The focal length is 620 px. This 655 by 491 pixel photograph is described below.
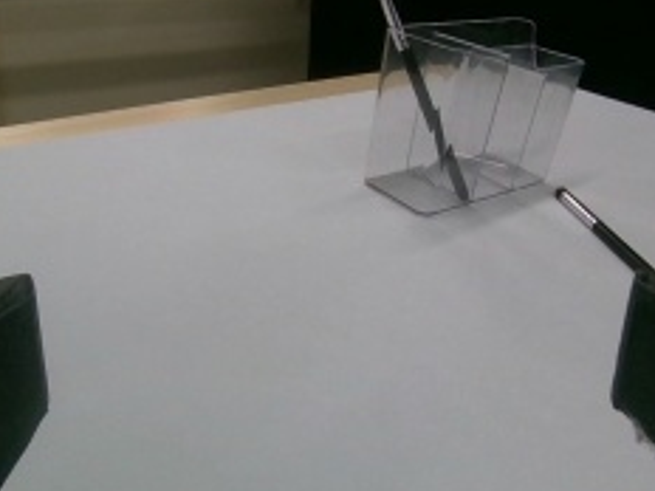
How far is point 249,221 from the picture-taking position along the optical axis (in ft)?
1.15

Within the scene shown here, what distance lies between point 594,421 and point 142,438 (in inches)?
6.77

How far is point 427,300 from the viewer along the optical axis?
305mm

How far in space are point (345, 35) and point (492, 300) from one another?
1.22 meters

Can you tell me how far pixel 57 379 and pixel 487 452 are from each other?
162 mm

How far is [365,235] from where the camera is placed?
1.162ft

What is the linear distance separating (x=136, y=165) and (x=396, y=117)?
0.17m

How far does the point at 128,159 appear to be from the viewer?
0.41 metres

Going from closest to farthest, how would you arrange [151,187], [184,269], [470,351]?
[470,351] < [184,269] < [151,187]

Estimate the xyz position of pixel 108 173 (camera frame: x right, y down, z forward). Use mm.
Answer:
(-141, -46, 384)

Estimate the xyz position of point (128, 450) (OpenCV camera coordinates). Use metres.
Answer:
(-0.068, 0.070, 0.202)

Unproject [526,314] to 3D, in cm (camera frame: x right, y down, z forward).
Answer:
(9.5, 3.3, 30.5)

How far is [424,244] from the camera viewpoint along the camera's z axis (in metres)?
0.35

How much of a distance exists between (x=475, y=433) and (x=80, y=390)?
14.8 centimetres

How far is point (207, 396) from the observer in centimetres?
22.9

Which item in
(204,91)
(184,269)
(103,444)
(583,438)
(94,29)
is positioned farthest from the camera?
(204,91)

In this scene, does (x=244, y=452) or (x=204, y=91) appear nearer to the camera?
(x=244, y=452)

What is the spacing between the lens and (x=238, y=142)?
0.45 m

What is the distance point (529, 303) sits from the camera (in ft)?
1.03

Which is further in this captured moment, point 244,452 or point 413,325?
point 413,325

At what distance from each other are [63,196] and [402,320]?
0.21 meters

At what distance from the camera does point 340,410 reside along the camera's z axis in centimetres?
23.2
